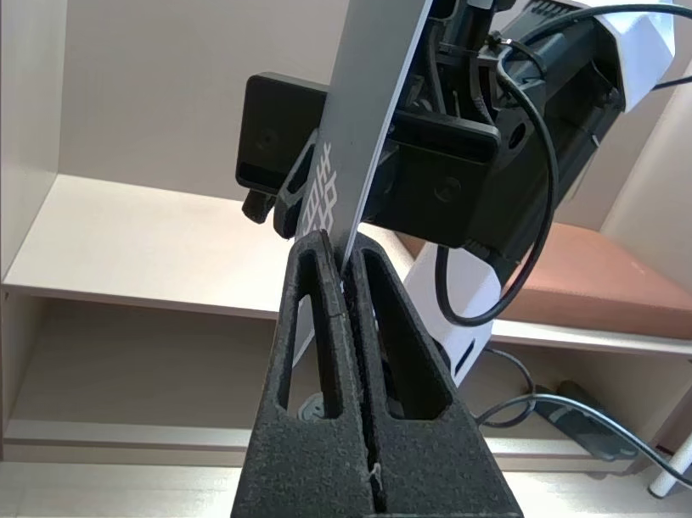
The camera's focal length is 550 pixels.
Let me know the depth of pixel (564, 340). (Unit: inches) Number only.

45.3

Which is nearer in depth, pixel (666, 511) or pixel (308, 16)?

pixel (308, 16)

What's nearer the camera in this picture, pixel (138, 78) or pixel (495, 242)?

pixel (495, 242)

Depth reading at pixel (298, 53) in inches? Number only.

45.7

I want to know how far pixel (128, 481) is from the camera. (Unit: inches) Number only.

37.7

